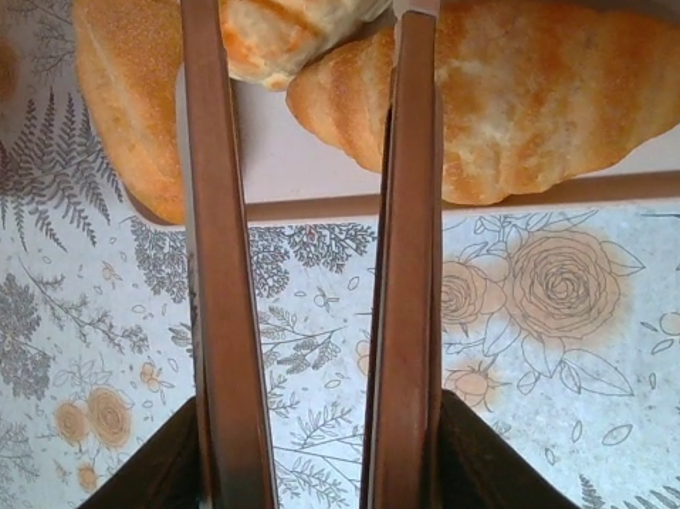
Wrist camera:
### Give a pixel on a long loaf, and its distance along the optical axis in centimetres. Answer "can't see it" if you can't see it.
<117, 60>, 22cm

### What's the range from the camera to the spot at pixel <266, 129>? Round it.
25cm

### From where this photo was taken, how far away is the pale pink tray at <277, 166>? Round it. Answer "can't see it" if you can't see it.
25cm

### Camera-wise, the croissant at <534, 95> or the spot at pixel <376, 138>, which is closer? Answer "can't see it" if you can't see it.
the croissant at <534, 95>

